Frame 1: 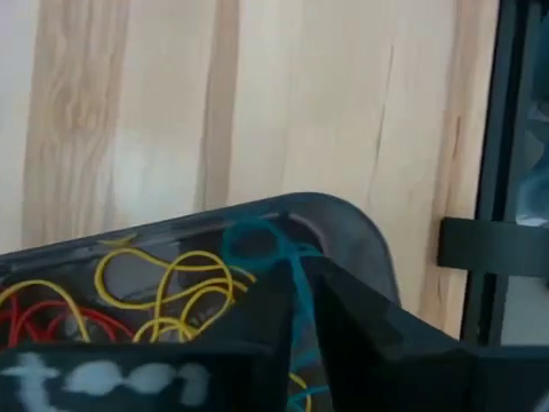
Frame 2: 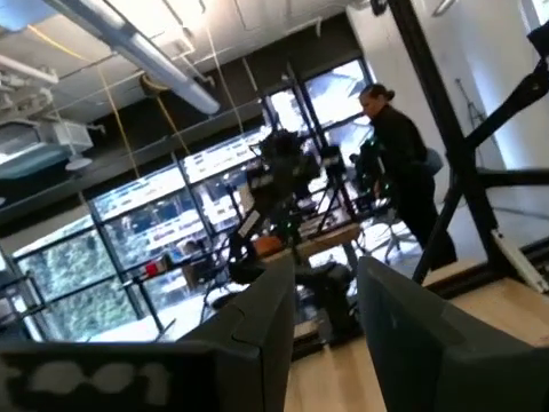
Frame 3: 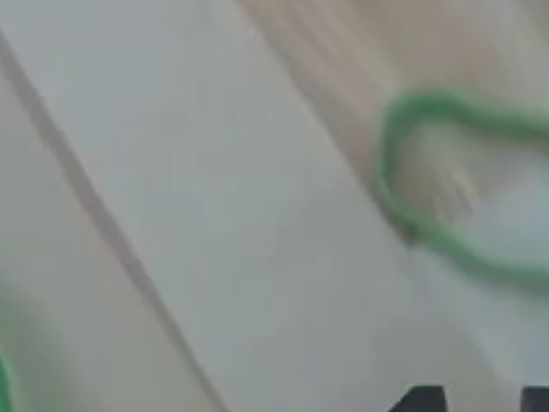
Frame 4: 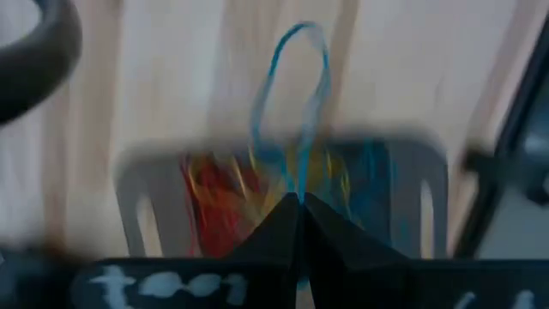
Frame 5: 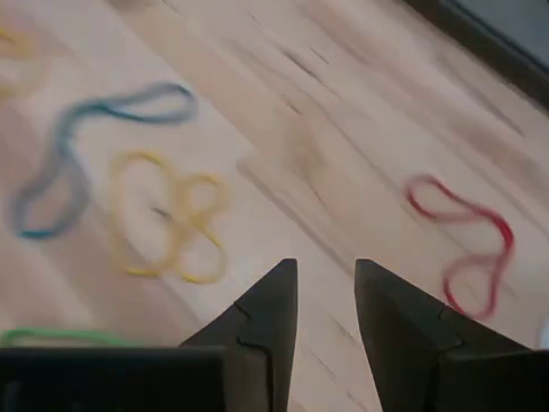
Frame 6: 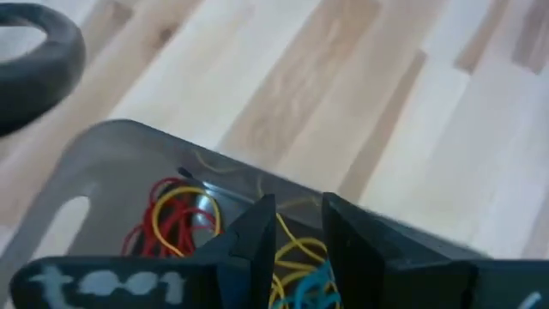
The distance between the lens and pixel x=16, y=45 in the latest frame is 23.4 centimeters.
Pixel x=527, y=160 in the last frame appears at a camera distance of 19.5 centimeters.
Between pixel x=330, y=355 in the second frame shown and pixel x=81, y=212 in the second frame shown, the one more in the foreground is pixel x=330, y=355 in the second frame shown.
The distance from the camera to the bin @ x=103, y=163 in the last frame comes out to 20.4 centimeters.
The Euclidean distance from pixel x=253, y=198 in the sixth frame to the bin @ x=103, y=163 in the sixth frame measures 11.5 centimeters.
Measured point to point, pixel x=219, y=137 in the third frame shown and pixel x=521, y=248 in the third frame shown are 6.2 centimeters apart.
